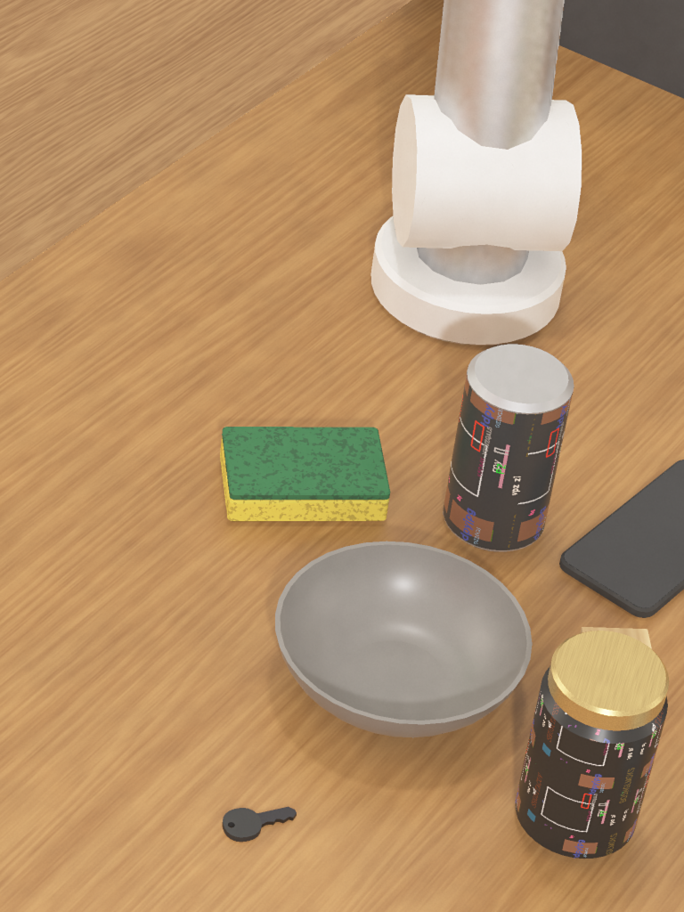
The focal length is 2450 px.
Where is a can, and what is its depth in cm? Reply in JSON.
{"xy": [507, 447], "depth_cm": 149.2}
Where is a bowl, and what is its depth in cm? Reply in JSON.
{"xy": [402, 638], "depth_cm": 147.9}
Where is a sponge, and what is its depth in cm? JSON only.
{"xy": [304, 474], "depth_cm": 155.2}
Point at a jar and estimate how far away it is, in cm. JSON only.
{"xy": [592, 744], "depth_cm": 130.0}
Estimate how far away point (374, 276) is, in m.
1.740
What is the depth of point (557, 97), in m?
1.975
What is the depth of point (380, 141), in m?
1.900
